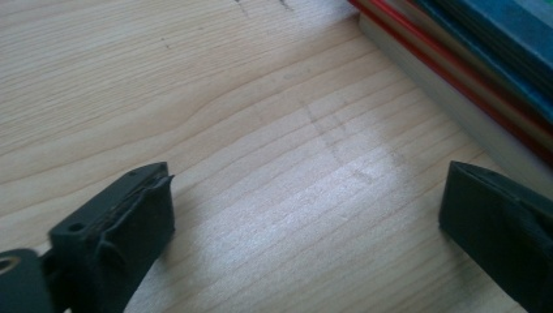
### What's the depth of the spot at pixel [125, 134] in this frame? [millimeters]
Depth: 115 mm.

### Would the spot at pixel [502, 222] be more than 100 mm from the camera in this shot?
no

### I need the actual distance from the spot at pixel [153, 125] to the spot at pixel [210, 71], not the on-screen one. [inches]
Around 1.4 in.

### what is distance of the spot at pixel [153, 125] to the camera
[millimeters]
117 mm from the camera.

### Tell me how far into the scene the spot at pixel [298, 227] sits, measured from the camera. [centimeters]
I'd say 9.8 cm.

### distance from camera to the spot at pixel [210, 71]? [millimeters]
I'd say 129 mm.

